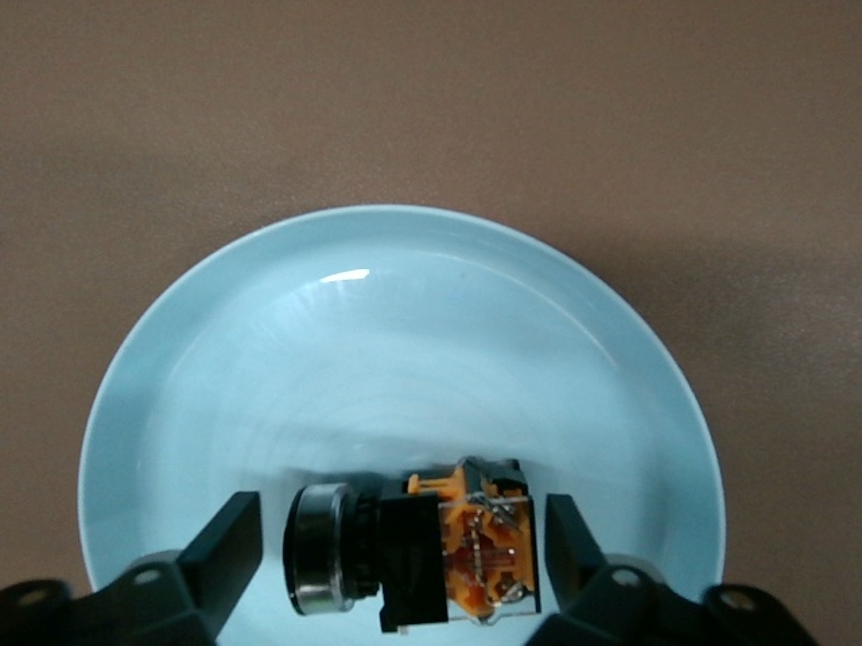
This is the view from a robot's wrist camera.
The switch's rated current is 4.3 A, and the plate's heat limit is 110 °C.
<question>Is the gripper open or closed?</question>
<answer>The gripper is open.</answer>
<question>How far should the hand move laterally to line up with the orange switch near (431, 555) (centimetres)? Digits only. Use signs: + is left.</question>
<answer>-0.9</answer>
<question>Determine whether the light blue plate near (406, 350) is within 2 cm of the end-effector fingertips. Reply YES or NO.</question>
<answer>NO</answer>
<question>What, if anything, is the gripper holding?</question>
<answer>Nothing firmly, it seems</answer>
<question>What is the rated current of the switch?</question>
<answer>4.3 A</answer>
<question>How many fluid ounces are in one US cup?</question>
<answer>8 fluid ounces</answer>
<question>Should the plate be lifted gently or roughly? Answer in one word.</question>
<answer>Gently</answer>
